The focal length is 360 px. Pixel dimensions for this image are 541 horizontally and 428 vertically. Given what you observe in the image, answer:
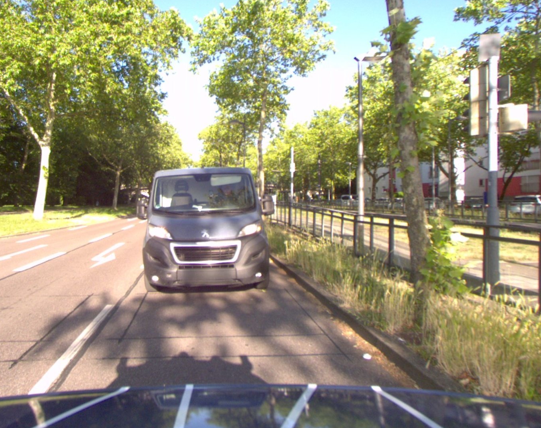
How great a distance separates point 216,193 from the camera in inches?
259

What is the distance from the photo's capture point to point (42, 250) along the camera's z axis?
11.4m

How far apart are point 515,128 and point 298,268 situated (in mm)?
4043

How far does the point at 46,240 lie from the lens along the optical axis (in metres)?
14.4

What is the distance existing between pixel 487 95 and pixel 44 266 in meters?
10.1

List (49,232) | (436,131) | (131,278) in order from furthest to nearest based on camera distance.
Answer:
(49,232), (131,278), (436,131)

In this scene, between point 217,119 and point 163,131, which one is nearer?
point 217,119

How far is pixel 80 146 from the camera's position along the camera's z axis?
42002mm

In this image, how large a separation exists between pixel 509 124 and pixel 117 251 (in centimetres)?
1027

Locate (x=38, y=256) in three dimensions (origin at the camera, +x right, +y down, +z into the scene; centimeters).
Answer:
(-729, 136, 1004)

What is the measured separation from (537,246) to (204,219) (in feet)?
13.3

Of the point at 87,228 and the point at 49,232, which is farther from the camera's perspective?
the point at 87,228

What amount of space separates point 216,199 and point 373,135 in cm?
2979

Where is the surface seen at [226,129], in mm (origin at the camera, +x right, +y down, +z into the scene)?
(-4111, -7146, 30405)

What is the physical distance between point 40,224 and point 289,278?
690 inches

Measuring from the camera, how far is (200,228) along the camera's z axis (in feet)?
18.2

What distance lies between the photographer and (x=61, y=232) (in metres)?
17.6

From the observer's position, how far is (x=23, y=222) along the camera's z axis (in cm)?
1813

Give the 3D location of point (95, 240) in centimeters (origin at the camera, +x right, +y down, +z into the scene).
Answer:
(-776, 115, 1453)

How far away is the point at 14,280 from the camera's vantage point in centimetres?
715

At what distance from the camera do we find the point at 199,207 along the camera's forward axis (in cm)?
732

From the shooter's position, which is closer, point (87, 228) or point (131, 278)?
point (131, 278)

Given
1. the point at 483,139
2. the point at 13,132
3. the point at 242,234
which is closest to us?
the point at 242,234
